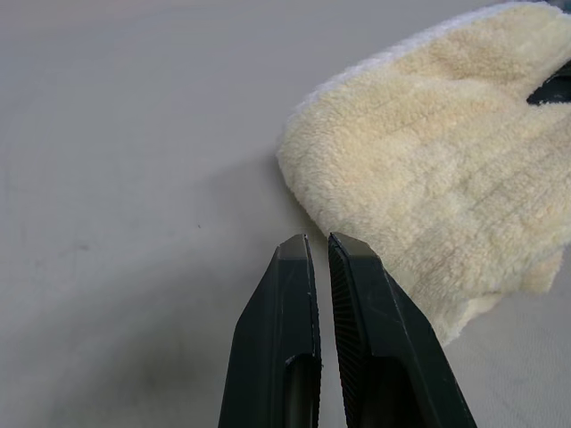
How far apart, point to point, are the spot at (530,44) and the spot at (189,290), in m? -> about 0.185 meters
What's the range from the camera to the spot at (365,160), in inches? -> about 5.3 inches
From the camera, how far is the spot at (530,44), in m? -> about 0.157 meters
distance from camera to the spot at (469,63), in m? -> about 0.158 meters
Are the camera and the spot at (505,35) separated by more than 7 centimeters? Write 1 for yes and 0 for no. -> 1
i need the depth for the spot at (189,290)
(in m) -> about 0.143 meters
